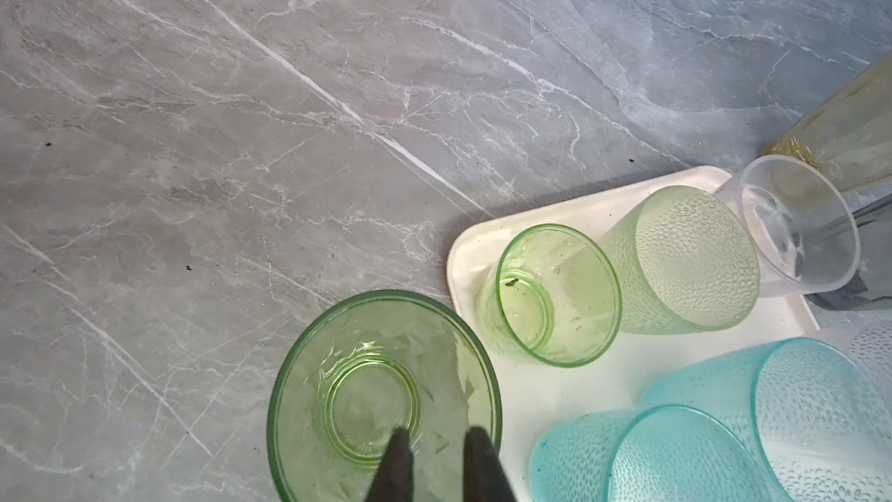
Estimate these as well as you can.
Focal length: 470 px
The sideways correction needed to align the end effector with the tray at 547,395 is 7.4 cm to the right.
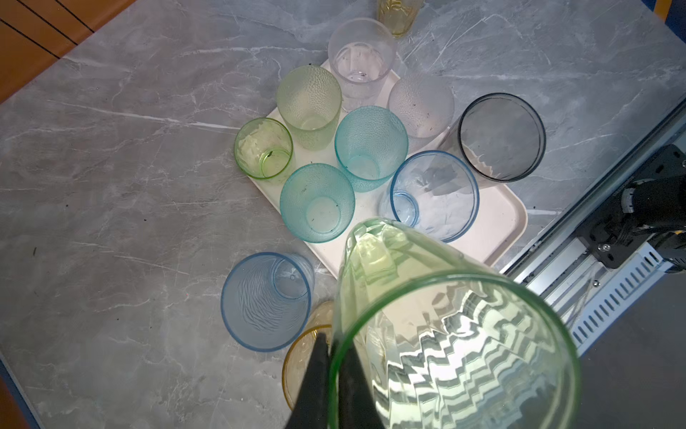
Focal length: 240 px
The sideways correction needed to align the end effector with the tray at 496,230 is 24.6 cm to the right.
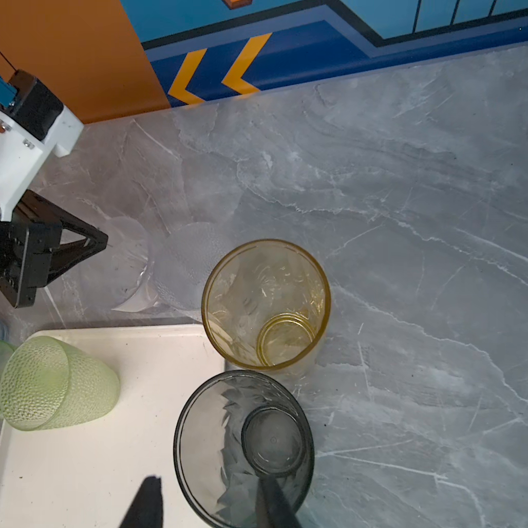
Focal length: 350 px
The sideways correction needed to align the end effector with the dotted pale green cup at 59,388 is 12.9 cm to the left.
